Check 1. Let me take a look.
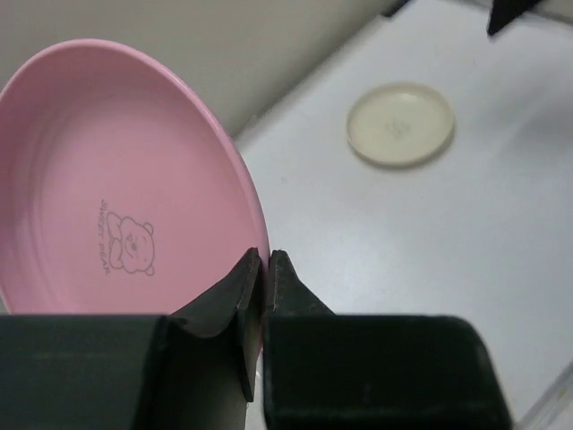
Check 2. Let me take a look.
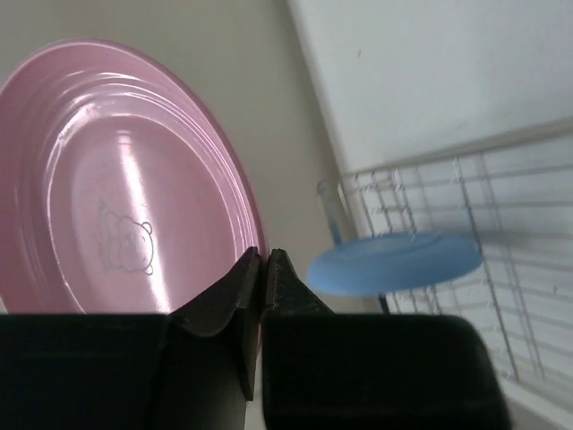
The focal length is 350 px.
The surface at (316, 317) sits 35mm from the camera.
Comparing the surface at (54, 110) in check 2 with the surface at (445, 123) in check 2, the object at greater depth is the surface at (445, 123) in check 2.
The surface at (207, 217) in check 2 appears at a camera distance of 167mm.
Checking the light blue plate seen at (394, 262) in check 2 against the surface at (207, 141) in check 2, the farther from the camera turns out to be the light blue plate seen at (394, 262) in check 2.
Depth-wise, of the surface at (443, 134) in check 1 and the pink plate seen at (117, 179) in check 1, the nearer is the pink plate seen at (117, 179) in check 1.
